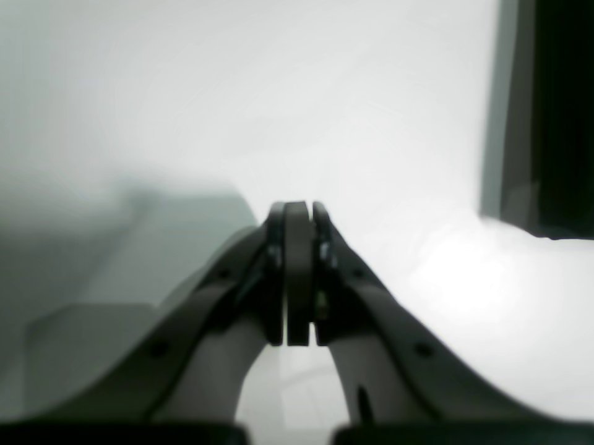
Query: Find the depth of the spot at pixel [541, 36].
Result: 16.1 cm
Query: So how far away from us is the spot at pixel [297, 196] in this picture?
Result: 14.8 cm
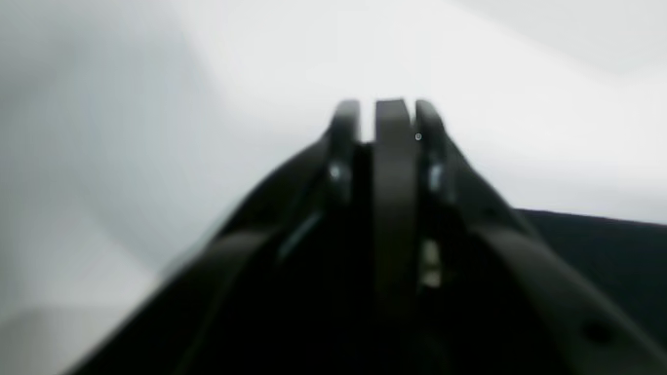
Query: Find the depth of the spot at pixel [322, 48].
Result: 19.3 cm
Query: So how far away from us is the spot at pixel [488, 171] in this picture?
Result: 18.7 cm
